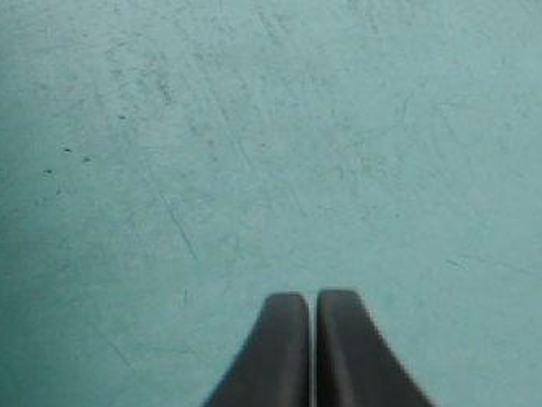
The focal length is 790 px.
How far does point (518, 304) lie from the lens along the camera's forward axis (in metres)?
0.337

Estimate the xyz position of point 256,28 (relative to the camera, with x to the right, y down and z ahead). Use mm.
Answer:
(-8, -95, 424)

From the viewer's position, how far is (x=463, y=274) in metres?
0.345

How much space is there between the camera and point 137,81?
400mm

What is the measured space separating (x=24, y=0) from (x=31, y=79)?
0.190 ft

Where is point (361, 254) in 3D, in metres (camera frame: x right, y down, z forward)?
(0.039, 0.022, 0.348)

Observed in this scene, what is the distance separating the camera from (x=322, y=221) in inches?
14.07

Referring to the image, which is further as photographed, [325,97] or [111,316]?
[325,97]

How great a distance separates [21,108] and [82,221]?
74 millimetres

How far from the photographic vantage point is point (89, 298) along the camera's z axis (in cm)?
33.4

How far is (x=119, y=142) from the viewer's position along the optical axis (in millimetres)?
378

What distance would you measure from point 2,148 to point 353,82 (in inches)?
6.79

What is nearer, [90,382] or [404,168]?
[90,382]

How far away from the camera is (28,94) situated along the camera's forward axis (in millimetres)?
393

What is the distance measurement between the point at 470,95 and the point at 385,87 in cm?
4.4

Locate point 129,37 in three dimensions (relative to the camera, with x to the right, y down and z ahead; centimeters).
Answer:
(-7.4, -8.7, 41.7)

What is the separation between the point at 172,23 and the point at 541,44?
0.658 feet

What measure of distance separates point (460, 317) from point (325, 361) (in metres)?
0.247

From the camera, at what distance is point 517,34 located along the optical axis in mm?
428

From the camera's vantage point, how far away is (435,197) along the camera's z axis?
1.202 feet
